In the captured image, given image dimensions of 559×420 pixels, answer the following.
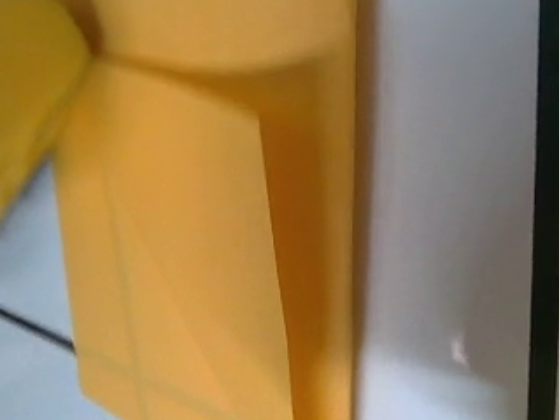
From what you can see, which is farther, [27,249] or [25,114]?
[27,249]

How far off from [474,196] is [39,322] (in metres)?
0.146

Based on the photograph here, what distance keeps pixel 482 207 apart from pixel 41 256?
0.132 m

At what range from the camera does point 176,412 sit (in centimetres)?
15.8

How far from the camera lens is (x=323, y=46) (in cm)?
10.3

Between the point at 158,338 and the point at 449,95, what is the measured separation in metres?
0.092

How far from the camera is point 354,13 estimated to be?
9.9 centimetres

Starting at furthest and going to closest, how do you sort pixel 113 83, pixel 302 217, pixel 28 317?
pixel 28 317 → pixel 113 83 → pixel 302 217

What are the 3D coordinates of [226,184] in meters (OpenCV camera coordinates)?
(-0.009, -0.004, 0.125)

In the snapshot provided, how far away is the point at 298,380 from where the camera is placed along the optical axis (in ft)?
0.409

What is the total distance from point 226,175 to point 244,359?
1.44 inches

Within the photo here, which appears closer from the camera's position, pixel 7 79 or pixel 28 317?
pixel 7 79

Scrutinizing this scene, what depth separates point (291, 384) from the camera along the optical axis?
0.410 feet

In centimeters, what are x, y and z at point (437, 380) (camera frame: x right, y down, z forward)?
(2.4, 2.6, 10.4)

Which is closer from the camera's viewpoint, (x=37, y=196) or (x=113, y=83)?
(x=113, y=83)

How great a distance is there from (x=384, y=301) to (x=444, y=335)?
0.011m

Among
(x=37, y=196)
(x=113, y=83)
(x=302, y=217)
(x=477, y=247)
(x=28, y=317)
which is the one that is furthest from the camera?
(x=28, y=317)

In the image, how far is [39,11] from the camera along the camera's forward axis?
132 millimetres

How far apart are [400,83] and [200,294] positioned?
64 mm

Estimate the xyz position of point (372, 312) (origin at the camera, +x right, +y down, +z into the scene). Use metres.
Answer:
(0.015, 0.016, 0.110)

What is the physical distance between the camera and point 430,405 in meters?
0.106

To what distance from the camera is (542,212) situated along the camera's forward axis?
0.086m

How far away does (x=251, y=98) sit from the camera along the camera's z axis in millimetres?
116
